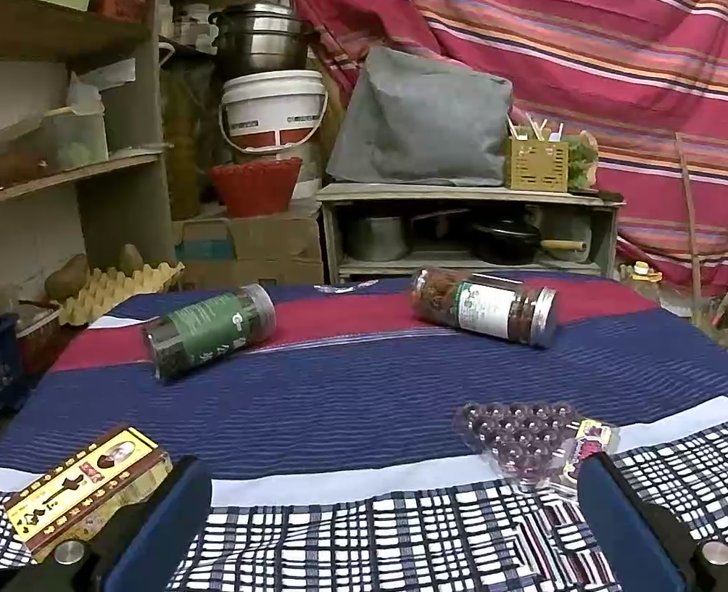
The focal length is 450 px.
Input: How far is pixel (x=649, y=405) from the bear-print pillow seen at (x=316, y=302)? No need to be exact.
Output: no bear-print pillow in view
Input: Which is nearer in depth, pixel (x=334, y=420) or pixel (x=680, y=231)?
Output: pixel (x=334, y=420)
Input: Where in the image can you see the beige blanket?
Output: beige blanket not found
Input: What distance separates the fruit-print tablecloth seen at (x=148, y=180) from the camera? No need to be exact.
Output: no fruit-print tablecloth in view
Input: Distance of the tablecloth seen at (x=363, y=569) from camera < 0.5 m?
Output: yes
